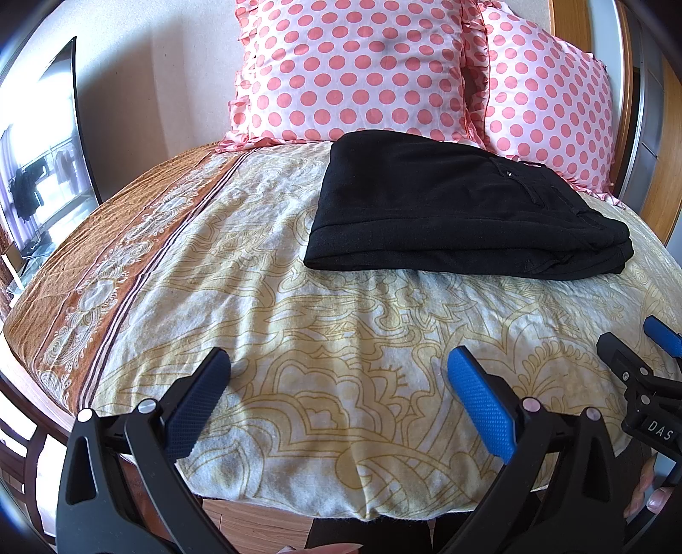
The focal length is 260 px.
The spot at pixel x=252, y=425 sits 0.089 m from the camera.
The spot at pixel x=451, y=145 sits 0.264 m from the camera.
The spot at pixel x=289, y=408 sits 0.095 m from the camera.
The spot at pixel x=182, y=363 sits 0.107 m from the camera.
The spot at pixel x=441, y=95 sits 0.353 m from the camera.
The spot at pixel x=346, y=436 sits 0.087 m from the camera.
